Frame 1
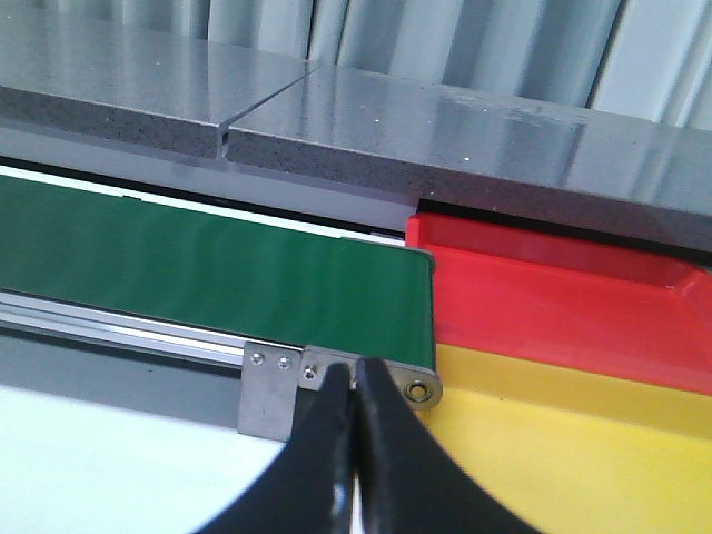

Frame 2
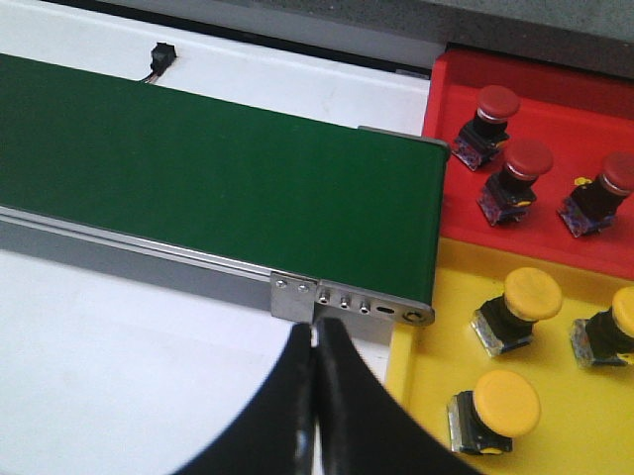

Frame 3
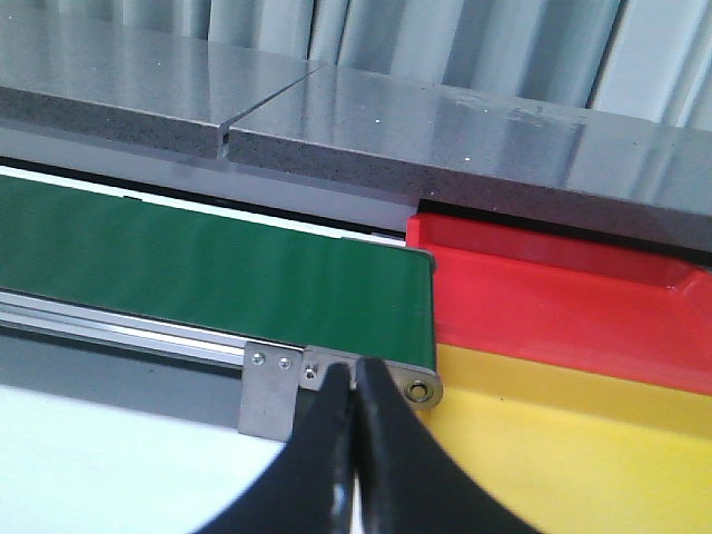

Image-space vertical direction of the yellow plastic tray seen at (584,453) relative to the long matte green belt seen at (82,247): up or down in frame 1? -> down
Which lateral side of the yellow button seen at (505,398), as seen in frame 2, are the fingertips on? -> left
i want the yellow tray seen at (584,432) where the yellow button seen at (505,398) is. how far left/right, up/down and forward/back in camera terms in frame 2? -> 8.0 centimeters left, then 4.7 centimeters up, then 6.3 centimeters back
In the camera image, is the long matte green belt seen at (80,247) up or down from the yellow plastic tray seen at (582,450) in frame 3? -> up
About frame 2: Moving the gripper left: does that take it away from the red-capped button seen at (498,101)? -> yes
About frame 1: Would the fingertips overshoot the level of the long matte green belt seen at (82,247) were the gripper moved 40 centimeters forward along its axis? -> yes
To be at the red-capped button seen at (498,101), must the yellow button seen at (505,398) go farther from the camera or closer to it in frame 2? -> farther
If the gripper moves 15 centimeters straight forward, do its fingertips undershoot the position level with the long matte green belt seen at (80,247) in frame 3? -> yes
